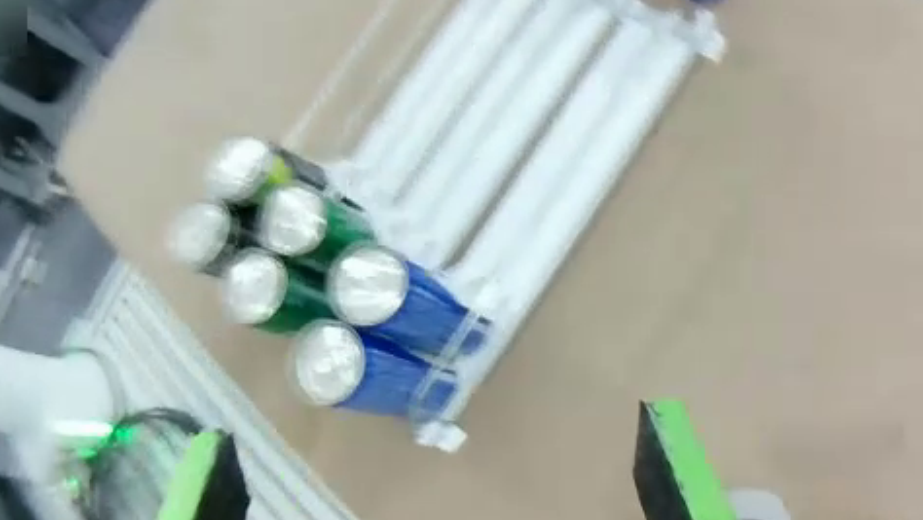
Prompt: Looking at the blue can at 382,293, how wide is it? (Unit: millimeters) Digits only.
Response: 47

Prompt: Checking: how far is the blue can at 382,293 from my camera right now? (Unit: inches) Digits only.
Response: 16

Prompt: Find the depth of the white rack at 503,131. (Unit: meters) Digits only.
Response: 0.57

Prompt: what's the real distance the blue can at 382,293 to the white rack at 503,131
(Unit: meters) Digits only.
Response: 0.21

